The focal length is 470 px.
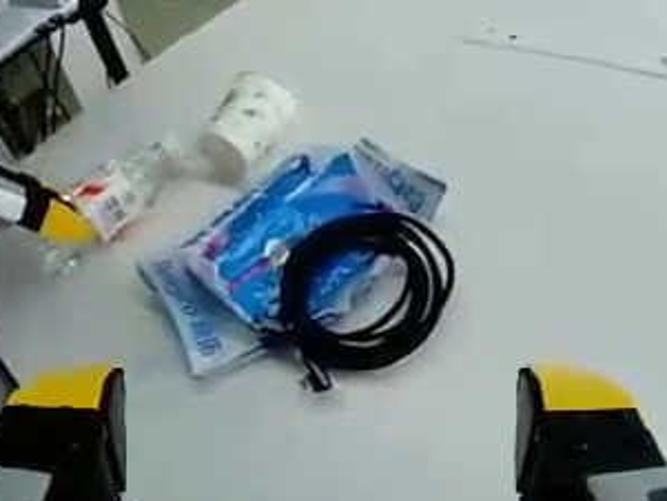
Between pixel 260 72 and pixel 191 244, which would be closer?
pixel 191 244

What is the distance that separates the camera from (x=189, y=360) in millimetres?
303

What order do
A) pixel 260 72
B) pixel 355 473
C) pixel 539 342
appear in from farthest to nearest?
1. pixel 260 72
2. pixel 539 342
3. pixel 355 473

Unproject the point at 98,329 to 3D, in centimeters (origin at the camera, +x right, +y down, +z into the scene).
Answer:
(-18.0, 6.8, 33.0)

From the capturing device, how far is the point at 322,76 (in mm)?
515

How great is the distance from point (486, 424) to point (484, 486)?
0.04 metres

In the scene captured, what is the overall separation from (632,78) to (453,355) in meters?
0.38

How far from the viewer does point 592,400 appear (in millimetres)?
91

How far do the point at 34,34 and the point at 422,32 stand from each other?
0.52m

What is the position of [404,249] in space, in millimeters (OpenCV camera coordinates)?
(47, 0, 311)

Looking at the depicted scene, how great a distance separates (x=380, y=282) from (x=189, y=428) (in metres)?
0.16

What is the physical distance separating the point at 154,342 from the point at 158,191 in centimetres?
16.1

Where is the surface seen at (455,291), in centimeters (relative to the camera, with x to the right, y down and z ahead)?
(8.0, 2.9, 30.4)

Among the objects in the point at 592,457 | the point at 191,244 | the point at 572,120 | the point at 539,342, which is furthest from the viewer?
the point at 572,120

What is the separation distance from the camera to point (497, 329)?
279 millimetres

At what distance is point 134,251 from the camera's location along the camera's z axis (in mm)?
380

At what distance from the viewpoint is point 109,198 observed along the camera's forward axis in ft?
1.19

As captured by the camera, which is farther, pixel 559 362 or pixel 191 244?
pixel 191 244

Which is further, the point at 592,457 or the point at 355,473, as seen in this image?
the point at 355,473

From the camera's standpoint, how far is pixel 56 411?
0.08 metres

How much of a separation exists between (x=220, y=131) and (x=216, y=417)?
0.770ft

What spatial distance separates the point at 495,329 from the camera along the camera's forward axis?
279 millimetres

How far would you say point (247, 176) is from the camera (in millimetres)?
416
